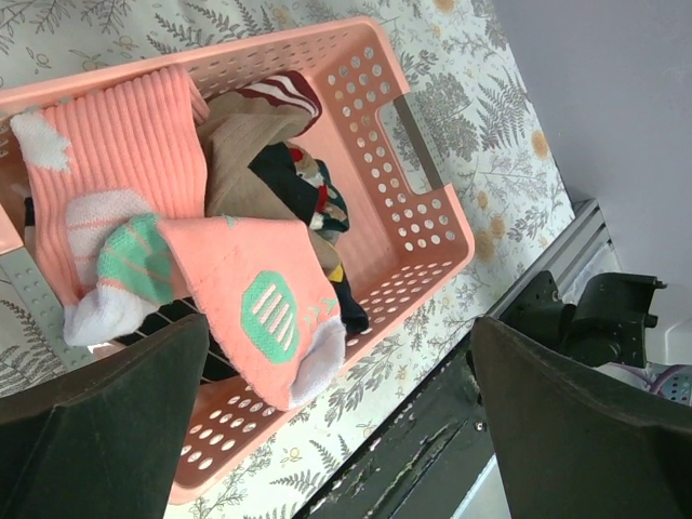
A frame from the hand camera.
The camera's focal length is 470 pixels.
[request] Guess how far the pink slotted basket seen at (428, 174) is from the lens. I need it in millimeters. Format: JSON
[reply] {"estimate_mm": 385}
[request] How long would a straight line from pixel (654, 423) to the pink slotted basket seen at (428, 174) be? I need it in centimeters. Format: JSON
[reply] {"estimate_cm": 33}
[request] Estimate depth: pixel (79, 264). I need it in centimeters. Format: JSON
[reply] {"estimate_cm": 21}
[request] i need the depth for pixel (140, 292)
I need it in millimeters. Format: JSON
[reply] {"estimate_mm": 217}
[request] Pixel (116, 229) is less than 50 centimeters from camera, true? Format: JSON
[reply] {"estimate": true}
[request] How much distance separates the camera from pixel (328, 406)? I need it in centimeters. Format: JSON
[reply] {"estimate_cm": 38}
